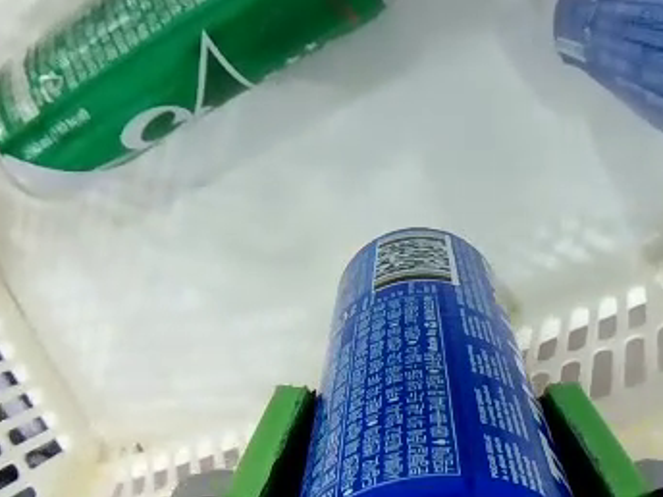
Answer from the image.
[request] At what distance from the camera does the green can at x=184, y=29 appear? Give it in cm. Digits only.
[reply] 18.6
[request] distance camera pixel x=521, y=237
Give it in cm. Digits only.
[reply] 25.2
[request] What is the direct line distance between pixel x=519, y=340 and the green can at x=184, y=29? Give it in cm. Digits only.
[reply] 15.9
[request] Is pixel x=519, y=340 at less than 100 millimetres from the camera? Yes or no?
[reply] no
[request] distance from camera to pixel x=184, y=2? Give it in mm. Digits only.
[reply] 184
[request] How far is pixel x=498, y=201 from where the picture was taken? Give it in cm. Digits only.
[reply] 24.8
